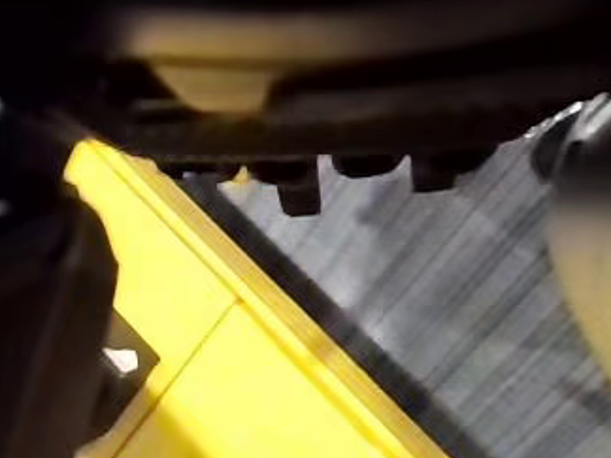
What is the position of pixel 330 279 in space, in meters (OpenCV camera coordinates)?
(0.033, 0.066, 0.721)

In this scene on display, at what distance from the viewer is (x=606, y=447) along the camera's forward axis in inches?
24.42

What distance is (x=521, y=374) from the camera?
2.124ft

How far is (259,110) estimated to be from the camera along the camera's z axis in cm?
5.9

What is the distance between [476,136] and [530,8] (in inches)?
0.76

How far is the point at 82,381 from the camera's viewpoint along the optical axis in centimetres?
6.2

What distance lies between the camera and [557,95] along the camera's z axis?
6.0 centimetres

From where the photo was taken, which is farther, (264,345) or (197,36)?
(264,345)

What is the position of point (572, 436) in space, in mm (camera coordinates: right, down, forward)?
(296, 231, 632)

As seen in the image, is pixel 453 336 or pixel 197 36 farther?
pixel 453 336

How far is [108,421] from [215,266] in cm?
19.7

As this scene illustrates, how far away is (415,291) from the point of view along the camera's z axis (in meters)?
0.685

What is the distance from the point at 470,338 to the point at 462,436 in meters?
0.120

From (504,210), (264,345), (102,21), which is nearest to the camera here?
(102,21)

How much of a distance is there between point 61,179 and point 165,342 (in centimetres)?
50.5

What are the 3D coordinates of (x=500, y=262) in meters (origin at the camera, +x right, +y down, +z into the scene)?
(0.218, 0.040, 0.650)

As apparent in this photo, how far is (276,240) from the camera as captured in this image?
74.4 cm

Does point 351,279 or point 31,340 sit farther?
point 351,279

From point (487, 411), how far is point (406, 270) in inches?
7.45

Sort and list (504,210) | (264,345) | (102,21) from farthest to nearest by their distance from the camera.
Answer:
(504,210), (264,345), (102,21)

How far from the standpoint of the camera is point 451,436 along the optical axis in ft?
2.220

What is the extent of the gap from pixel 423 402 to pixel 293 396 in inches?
9.95

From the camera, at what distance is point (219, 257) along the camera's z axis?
20.40 inches
